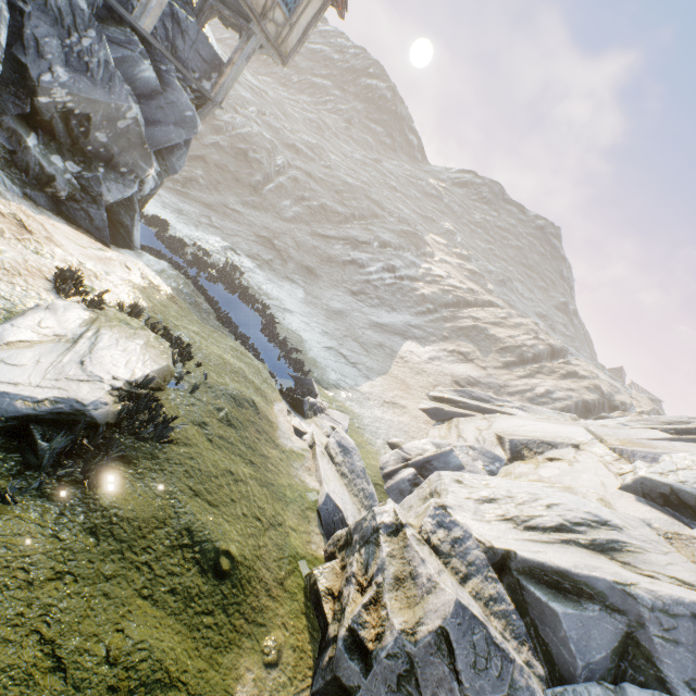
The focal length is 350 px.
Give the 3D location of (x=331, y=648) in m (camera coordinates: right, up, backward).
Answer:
(-0.24, -4.25, -4.92)

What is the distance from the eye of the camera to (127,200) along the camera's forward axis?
460 inches

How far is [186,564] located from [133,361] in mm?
3276

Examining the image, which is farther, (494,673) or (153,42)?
(153,42)

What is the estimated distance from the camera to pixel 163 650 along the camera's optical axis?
11.6 feet

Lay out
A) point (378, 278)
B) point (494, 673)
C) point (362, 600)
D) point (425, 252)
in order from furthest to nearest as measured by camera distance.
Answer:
point (425, 252) > point (378, 278) > point (362, 600) > point (494, 673)

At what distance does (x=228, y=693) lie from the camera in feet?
12.5

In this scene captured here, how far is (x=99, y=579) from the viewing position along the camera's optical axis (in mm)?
3654

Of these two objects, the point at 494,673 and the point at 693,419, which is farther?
the point at 693,419

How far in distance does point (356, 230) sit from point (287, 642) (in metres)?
39.6

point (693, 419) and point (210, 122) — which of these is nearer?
point (693, 419)

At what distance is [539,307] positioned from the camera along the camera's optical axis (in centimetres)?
6350

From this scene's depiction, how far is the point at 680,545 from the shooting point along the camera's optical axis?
8578 mm

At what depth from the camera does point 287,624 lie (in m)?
5.12

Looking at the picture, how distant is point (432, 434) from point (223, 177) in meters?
28.3

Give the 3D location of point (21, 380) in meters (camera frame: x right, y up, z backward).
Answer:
(-3.94, -0.39, -4.19)

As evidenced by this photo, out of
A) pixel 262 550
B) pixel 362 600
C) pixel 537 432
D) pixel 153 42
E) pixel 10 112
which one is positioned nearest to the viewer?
pixel 362 600

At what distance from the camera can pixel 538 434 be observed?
16.3 meters

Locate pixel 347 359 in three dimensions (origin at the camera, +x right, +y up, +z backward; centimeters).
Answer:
(-3, -68, -2069)

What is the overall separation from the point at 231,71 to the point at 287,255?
15.1 m

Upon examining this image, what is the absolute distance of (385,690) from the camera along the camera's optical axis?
13.9 ft

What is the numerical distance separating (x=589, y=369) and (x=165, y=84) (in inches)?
1688

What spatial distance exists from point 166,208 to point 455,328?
25401 mm
